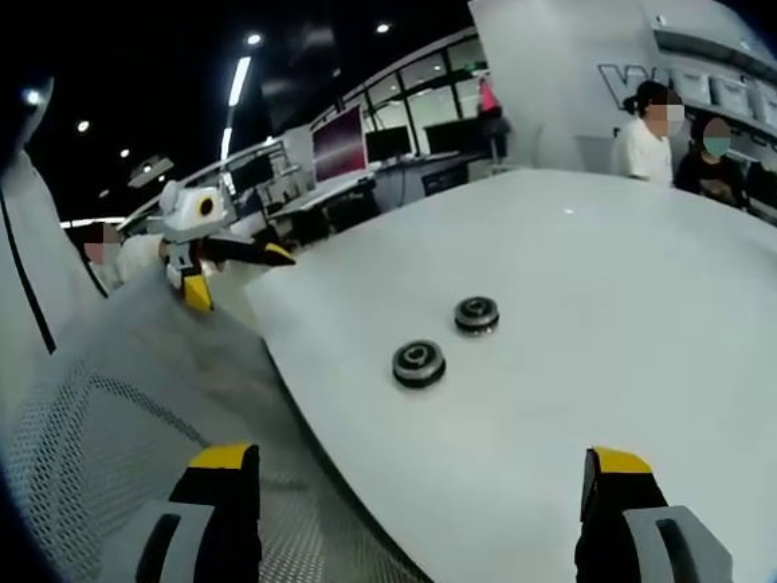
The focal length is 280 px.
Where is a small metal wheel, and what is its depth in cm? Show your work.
Position in the image: (418, 362)
Opposite edges: (393, 364), (444, 364)
Size in the image = 444 - 393 = 51 px
True size: about 4.1 cm
Depth = focal length * true size / size in the image = 280 * 4.1 / 51 = 22.5 cm
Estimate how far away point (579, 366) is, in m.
0.202
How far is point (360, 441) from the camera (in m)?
0.192
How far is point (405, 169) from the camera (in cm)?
210.9
